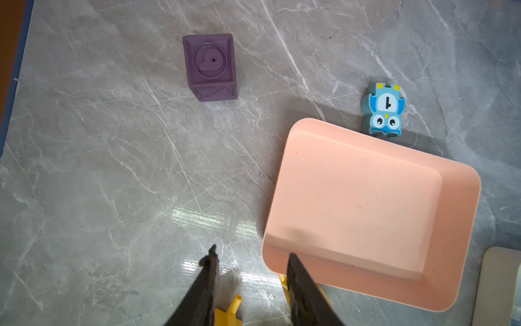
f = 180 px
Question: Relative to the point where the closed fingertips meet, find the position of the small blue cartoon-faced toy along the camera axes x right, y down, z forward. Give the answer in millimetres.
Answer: (180, -126, 162)

